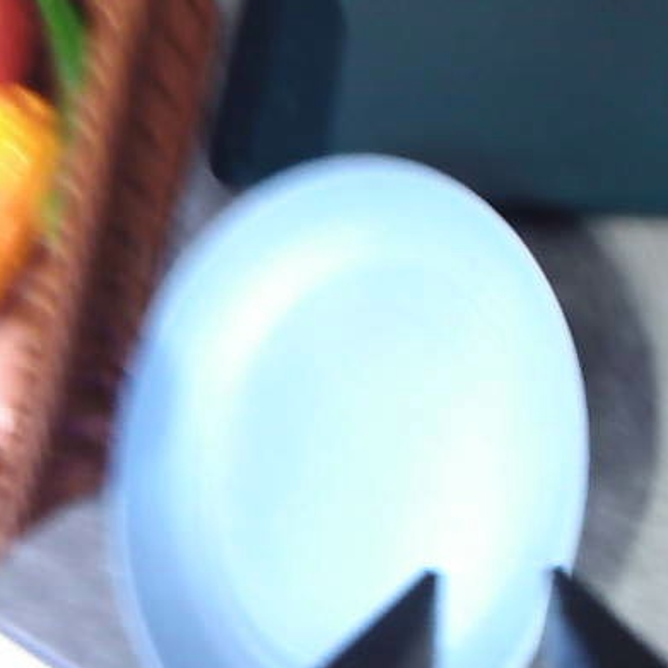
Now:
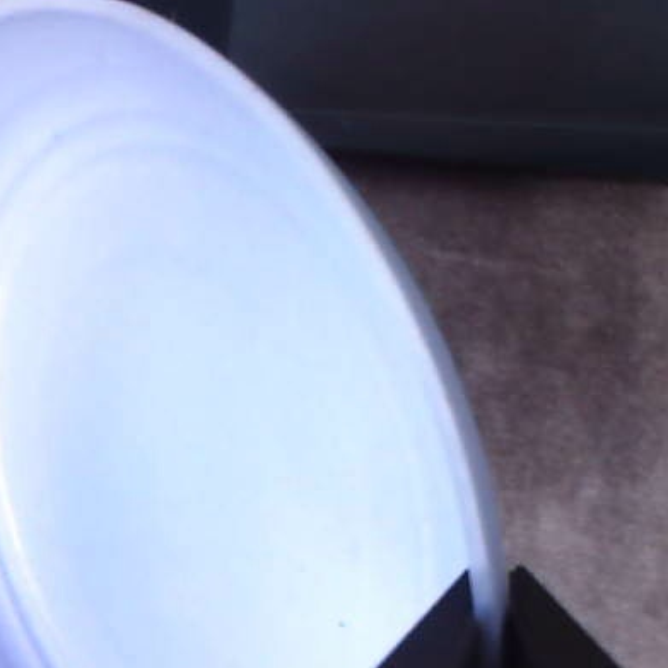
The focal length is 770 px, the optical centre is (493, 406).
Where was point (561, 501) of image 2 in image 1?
[613, 490]
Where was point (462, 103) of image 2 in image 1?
[539, 159]
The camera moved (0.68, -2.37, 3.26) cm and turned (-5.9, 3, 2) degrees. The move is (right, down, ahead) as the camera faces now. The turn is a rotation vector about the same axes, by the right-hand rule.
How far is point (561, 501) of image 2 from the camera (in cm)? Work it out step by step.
Match in image 1: (613, 490)
Lens distortion: small
With the camera's turn undone = (613, 490) rotated by (5.9, -3, -2) degrees = (573, 407)
Shift in y = 407 - 501 = -94 px
Pixels from centre = 407 - 406 = 1 px
Depth = (focal length × move down - pixels from centre × move ahead) / shift = (770 × (-2.37) - 1 × 3.26) / (-94) = (-1824.9 - 3.26) / (-94) = -1828.16 / (-94) = 19.4 cm
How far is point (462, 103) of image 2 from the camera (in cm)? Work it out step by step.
Match in image 1: (539, 159)
Lens distortion: small
With the camera's turn undone = (539, 159) rotated by (5.9, -3, -2) degrees = (489, 68)
Shift in y = 68 - 103 = -35 px
Pixels from centre = 68 - 406 = -338 px
Depth = (focal length × move down - pixels from centre × move ahead) / shift = (770 × (-2.37) - (-338) × 3.26) / (-35) = (-1824.9 - (-1101.88)) / (-35) = -723.02 / (-35) = 20.7 cm
